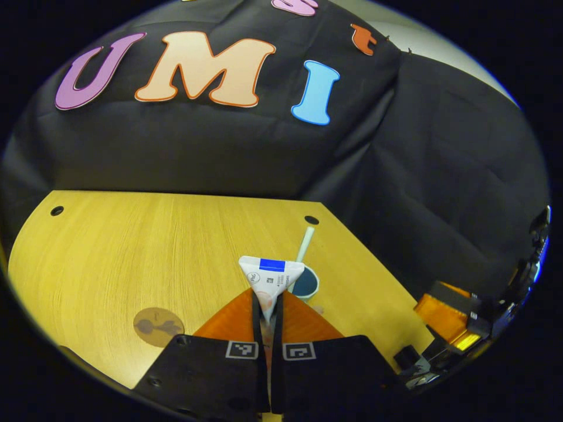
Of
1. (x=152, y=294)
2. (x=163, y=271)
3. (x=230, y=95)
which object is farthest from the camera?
(x=230, y=95)

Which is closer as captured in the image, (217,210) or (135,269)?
(135,269)

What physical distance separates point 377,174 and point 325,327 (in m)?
0.900

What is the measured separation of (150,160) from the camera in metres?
0.455

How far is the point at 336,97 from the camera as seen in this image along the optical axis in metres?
0.558

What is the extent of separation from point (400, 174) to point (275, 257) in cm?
70.1

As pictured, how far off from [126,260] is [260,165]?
1.762 ft

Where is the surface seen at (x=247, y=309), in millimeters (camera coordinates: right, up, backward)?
(-22, -73, -105)

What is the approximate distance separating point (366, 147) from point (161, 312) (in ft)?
3.291

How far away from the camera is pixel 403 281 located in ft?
2.384

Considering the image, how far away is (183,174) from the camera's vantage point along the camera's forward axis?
1.791 ft

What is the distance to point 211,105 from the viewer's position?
425 millimetres

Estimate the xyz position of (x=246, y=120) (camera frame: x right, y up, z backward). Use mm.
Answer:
(-103, 315, -505)

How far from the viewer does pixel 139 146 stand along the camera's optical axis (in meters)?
0.405

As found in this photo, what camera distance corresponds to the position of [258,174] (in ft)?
2.224

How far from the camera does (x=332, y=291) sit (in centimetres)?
41.1

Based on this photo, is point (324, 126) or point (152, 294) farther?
point (324, 126)

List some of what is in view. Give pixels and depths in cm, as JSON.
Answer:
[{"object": "bare wooden desk", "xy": [131, 251], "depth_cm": 30.5}]
